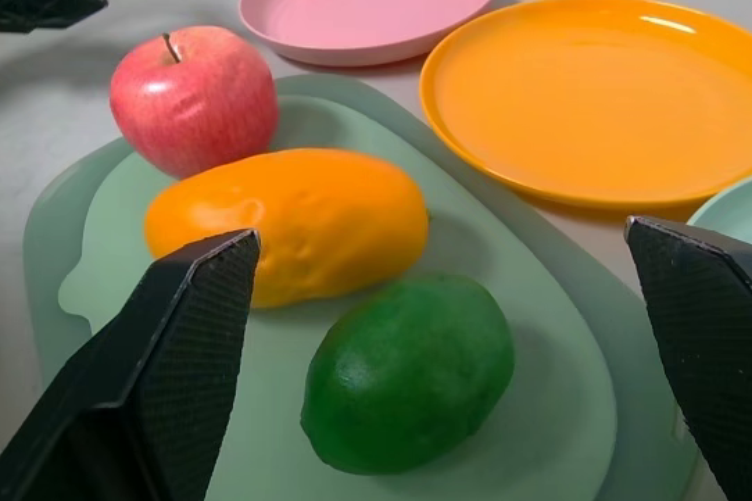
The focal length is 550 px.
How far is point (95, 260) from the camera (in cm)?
26.0
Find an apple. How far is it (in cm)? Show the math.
Location: (194, 90)
Edge pixels: (118, 124), (270, 73)
Apparent size = sqrt((270 - 118)^2 + (124 - 73)^2) = 160 px
Real size: about 7.3 cm
Depth = focal length * real size / apparent size = 550 * 7.3 / 160 = 25.1 cm
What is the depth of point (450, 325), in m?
0.154
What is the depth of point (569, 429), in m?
0.175
